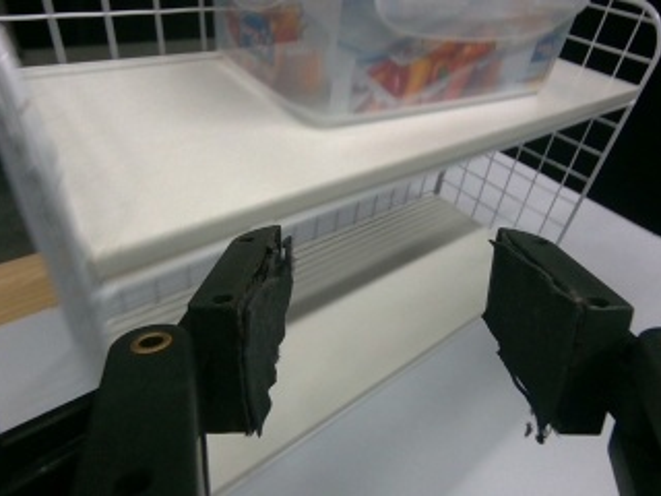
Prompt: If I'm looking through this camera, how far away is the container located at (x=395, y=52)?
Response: That's 0.197 m.

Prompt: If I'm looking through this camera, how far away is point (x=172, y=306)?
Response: That's 0.346 m.

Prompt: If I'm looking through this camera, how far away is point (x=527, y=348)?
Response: That's 0.087 m.

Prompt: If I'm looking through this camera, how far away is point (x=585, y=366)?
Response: That's 0.074 m.

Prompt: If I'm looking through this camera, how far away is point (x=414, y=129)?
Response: That's 0.216 m.

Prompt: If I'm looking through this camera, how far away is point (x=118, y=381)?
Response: That's 0.061 m.

